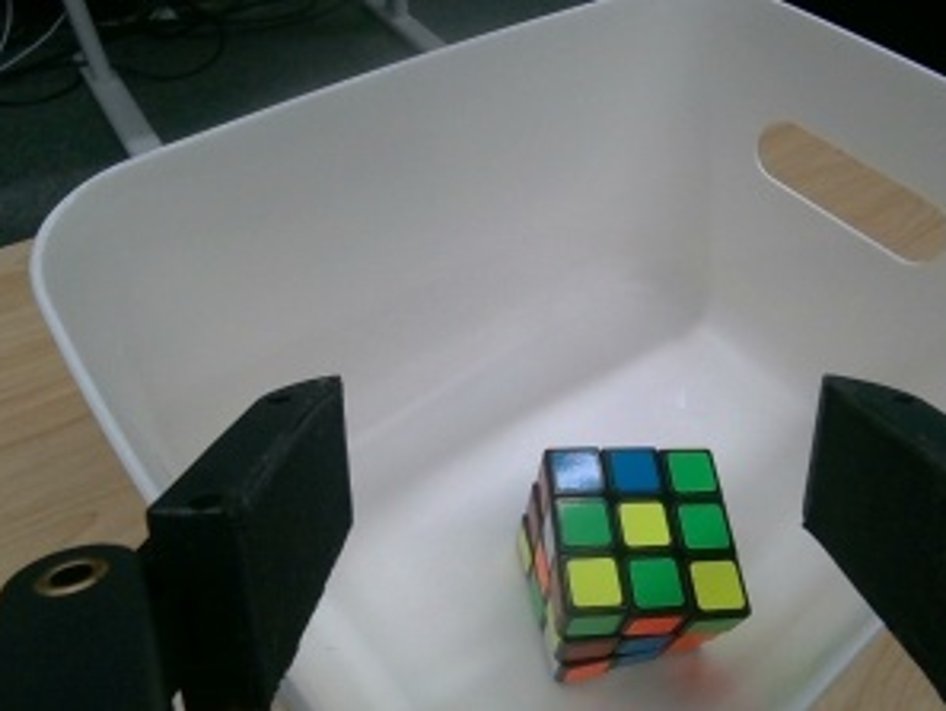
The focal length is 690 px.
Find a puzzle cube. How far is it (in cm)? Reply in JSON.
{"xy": [629, 562], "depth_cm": 20.6}
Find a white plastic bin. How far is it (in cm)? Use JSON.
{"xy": [498, 231], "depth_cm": 27.9}
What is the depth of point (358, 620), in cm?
24.8
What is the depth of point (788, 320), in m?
0.314
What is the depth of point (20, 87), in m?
1.525
